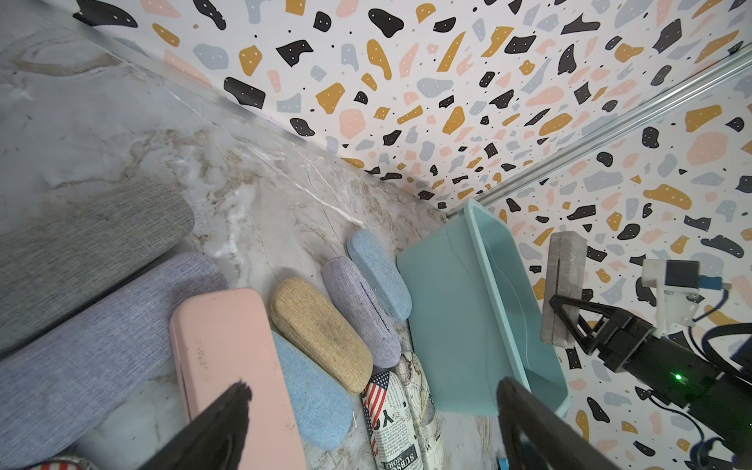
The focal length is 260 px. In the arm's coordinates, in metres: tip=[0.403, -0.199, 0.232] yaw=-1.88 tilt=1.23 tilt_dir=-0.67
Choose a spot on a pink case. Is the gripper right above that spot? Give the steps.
Pink case: pixel (228, 357)
Where the gripper would land: (190, 421)
Gap right in the picture ≈ -0.002 m
Gap up in the picture ≈ 0.037 m
Picture right, in the arm's axes = (cos(yaw), sin(yaw)) = (cos(-1.88), sin(-1.88)) = (-0.304, -0.953)
Picture up, in the arm's axes = (-sin(yaw), cos(yaw)) = (0.953, -0.304)
Move = gap right × picture right + gap up × picture up = -0.002 × (-0.304, -0.953) + 0.037 × (0.953, -0.304) = (0.036, -0.009) m
New position = tip + move = (0.403, -0.199) + (0.036, -0.009) = (0.439, -0.208) m
Length of the move = √(0.036² + (-0.009)²) = 0.037 m
Lined up (within 0.02 m)? 0.037 ≥ 0.02, so no
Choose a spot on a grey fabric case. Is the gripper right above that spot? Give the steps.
Grey fabric case: pixel (81, 243)
Where the gripper would land: (190, 421)
Gap right in the picture ≈ -0.113 m
Gap up in the picture ≈ 0.095 m
Picture right, in the arm's axes = (cos(yaw), sin(yaw)) = (cos(-1.88), sin(-1.88)) = (-0.304, -0.953)
Picture up, in the arm's axes = (-sin(yaw), cos(yaw)) = (0.953, -0.304)
Move = gap right × picture right + gap up × picture up = -0.113 × (-0.304, -0.953) + 0.095 × (0.953, -0.304) = (0.125, 0.079) m
New position = tip + move = (0.403, -0.199) + (0.125, 0.079) = (0.528, -0.120) m
Length of the move = √(0.125² + 0.079²) = 0.148 m
Lined up (within 0.02 m)? 0.148 ≥ 0.02, so no
